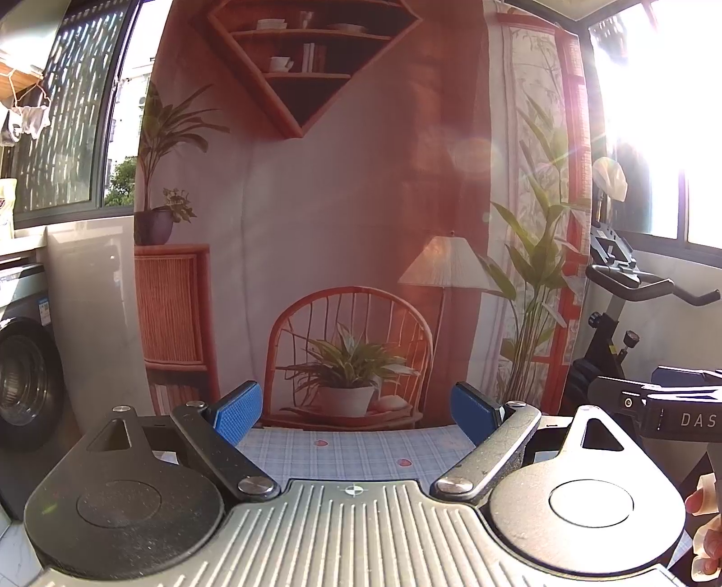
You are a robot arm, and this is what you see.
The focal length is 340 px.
Input: Say the depth of point x=343, y=281. (Unit: centimetres) Just the number.
Output: 75.3
Input: Need depth of point x=558, y=504 from the camera. (Unit: centimetres) Just the number.
Output: 4.7
Input: So how far away from us is point x=224, y=458 in this picture, in centimetres? Just the number.
Output: 6.8
